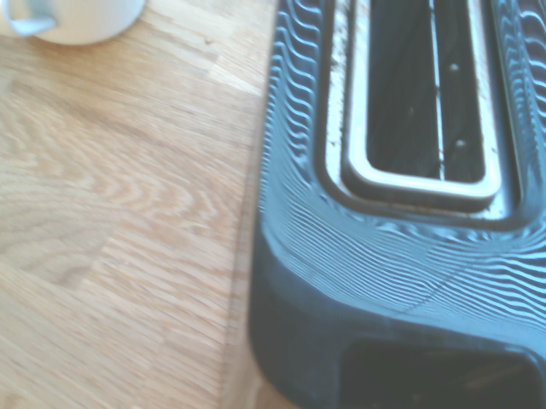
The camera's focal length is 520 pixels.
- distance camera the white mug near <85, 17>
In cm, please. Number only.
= 29.0
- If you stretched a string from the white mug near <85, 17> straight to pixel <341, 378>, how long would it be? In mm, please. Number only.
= 264
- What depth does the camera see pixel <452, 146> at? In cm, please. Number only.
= 14.5
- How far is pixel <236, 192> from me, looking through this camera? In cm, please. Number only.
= 27.7
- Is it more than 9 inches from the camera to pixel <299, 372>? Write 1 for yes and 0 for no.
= 0
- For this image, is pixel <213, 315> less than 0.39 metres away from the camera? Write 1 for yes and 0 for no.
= 1
